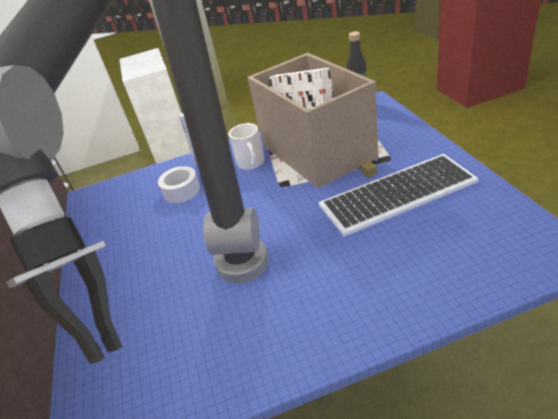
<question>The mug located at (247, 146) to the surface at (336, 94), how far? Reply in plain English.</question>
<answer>The straight-line distance between the mug located at (247, 146) and the surface at (336, 94) is 0.29 meters.</answer>
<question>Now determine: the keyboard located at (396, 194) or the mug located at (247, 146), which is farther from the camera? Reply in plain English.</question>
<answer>In this photo, of the keyboard located at (396, 194) and the mug located at (247, 146), the more distant one is the mug.</answer>
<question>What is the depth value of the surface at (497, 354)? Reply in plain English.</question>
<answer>The surface at (497, 354) sits 1.43 meters from the camera.</answer>
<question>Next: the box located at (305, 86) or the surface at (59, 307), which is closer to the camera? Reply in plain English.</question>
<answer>Weighing the box located at (305, 86) against the surface at (59, 307) for camera distance, the nearer is the surface at (59, 307).</answer>
